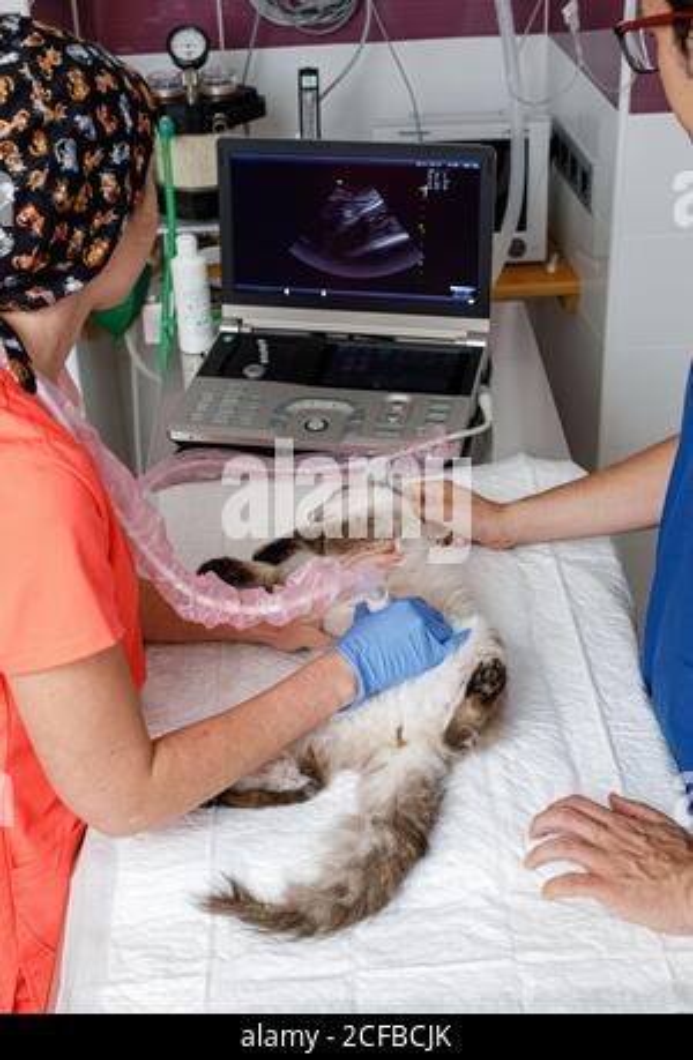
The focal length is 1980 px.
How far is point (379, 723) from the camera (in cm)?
228.9
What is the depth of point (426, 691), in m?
2.29
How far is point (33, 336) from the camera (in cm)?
220.7
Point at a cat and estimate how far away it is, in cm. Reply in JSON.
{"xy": [368, 737], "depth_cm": 228.8}
